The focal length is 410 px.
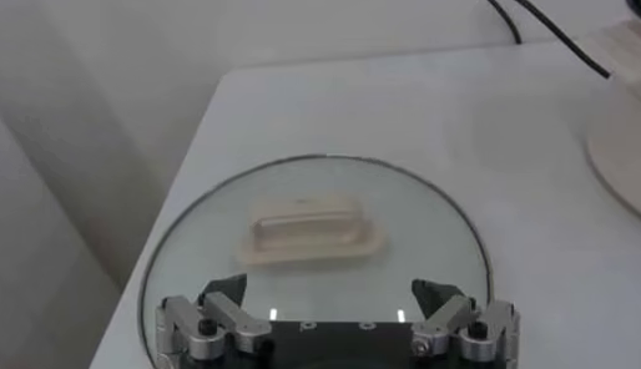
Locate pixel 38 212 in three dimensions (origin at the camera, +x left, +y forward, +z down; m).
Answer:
(0.430, 0.606, 0.043)

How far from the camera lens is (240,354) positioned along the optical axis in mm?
145

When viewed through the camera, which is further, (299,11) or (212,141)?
(299,11)

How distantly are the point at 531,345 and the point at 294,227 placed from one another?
7.14 inches

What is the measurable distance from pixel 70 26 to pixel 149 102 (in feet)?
0.52

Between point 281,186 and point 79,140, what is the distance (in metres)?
0.53

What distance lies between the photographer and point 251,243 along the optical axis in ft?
1.04

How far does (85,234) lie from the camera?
913 mm

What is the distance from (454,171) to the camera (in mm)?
421

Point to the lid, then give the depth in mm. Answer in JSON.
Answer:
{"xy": [307, 222], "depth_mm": 310}

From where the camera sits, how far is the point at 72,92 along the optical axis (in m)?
0.68

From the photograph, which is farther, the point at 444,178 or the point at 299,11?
the point at 299,11

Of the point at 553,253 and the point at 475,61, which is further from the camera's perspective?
the point at 475,61

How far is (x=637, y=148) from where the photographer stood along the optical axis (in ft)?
1.11

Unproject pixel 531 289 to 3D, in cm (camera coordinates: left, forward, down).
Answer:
(-15.7, 30.8, 7.8)

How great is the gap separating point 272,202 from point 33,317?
19.72 inches

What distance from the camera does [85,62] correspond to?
649mm

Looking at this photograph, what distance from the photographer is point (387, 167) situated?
425mm
